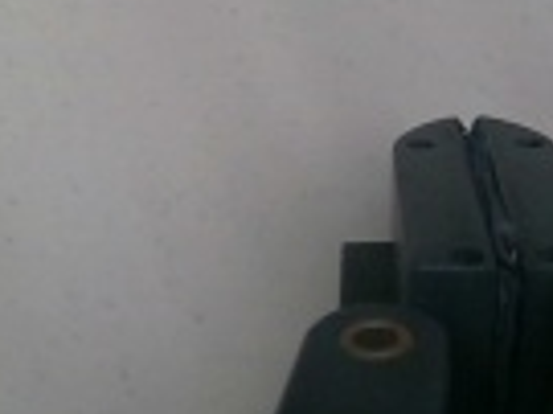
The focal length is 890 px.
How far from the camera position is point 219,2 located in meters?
0.125

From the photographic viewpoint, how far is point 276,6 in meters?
0.124

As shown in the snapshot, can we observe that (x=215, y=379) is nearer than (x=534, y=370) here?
No

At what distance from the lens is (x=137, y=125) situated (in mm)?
121

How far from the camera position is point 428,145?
0.306 ft

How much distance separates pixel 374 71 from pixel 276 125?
0.61 inches

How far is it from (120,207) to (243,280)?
0.73 inches

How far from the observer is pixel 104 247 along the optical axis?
0.117m

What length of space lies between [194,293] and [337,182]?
0.077 feet

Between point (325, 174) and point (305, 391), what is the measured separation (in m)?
0.057

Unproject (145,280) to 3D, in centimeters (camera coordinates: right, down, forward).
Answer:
(-1.6, 0.9, 11.6)

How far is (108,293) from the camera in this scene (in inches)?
4.57

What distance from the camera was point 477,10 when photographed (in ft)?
0.406

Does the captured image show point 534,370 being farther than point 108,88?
No

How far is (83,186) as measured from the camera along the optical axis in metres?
0.119

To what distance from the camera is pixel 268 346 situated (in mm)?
115

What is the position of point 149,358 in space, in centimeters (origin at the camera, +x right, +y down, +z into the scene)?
(-1.5, 1.8, 11.4)

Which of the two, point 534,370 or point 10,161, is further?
point 10,161

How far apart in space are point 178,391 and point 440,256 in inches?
1.96

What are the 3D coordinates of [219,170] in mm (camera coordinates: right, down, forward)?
(-7, -5, 120)

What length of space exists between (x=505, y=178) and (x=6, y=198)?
0.216ft
